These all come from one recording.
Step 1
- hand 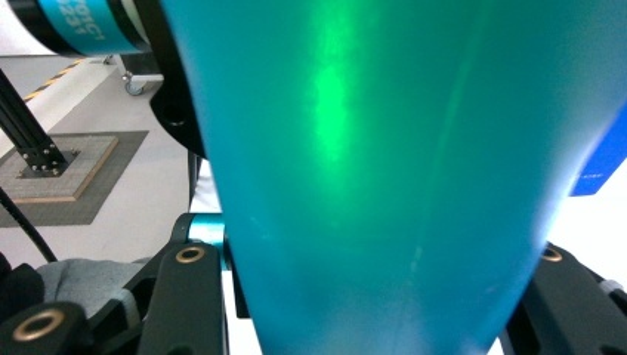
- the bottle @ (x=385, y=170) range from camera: 41 mm
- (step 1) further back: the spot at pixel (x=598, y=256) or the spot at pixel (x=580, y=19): the spot at pixel (x=598, y=256)
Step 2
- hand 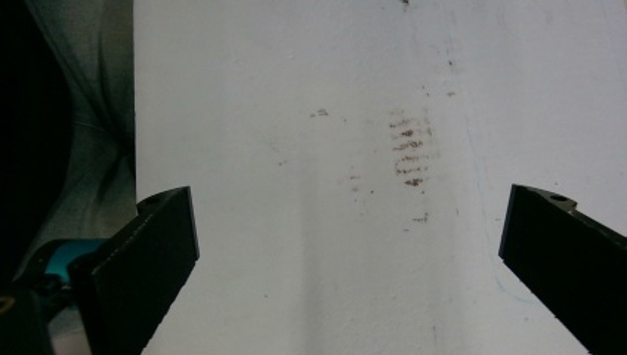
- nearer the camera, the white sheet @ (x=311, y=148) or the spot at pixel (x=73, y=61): the white sheet @ (x=311, y=148)
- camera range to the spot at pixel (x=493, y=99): 308 mm
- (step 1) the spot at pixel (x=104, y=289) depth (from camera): 313 mm
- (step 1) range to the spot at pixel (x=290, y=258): 52 mm
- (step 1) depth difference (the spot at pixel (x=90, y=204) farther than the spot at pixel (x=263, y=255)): 1165 mm
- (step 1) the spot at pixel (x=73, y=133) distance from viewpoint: 1607 mm
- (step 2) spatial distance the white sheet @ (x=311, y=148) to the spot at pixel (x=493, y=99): 183 mm
